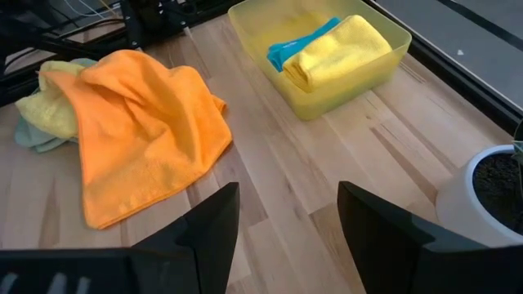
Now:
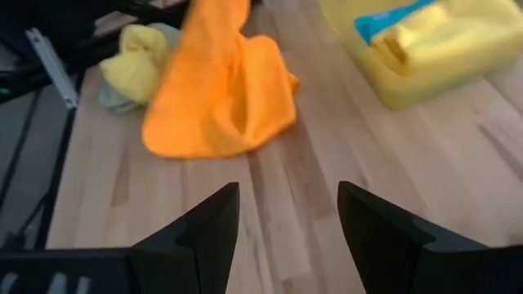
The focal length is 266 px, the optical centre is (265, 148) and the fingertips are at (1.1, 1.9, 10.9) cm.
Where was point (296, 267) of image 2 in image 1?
[237, 272]
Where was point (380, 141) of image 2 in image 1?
[298, 149]
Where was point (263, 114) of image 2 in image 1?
[203, 139]
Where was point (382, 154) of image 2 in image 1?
[301, 160]
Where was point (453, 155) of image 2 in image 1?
[355, 154]
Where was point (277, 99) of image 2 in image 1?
[211, 123]
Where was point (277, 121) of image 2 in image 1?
[218, 143]
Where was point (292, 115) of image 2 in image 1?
[229, 135]
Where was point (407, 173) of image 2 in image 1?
[322, 173]
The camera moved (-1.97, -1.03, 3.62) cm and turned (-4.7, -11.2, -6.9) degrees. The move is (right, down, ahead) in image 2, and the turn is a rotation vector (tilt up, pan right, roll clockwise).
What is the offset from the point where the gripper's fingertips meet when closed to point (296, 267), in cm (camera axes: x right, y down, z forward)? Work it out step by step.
Same point in image 1: (237, 272)
Lens distortion: small
With the camera's turn undone = (237, 272) rotated by (4.7, 11.2, 6.9) degrees = (276, 245)
Parallax in y = 245 - 267 = -22 px
Pixels from centre = 245 - 148 = 97 px
Depth = (focal length × move down - pixels from centre × move ahead) / parallax = (266 × (-1.03) - 97 × 3.62) / (-22) = (-273.98 - 351.14) / (-22) = -625.12 / (-22) = 28.4 cm
Right of the camera ≈ 3.3 cm
Down from the camera ≈ 12.9 cm
Offset = (right, down, depth) - fingertips = (3.3, 12.9, 28.4) - (1.1, 1.9, 10.9) = (2.2, 11.0, 17.5) cm
Between the fingers? no
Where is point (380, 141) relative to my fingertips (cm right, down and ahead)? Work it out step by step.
Same point in image 1: (298, 149)
Lens distortion: small
With the camera's turn undone = (298, 149) rotated by (4.7, 11.2, 6.9) degrees = (354, 134)
Parallax in x = 354 - 380 = -26 px
Pixels from centre = 354 - 265 = 89 px
Depth = (focal length × move right - pixels from centre × move ahead) / parallax = (266 × (-1.97) - 89 × 3.62) / (-26) = (-524.02 - 322.18) / (-26) = -846.2 / (-26) = 32.5 cm
Right of the camera = (x - centre x) × depth / focal length = (380 - 265) × 32.5 / 266 = 14.1 cm
Down from the camera = (y - centre y) × depth / focal length = (141 - 148) × 32.5 / 266 = -0.9 cm
Offset = (right, down, depth) - fingertips = (14.1, -0.9, 32.5) - (1.1, 1.9, 10.9) = (13.0, -2.8, 21.6) cm
Between the fingers? no
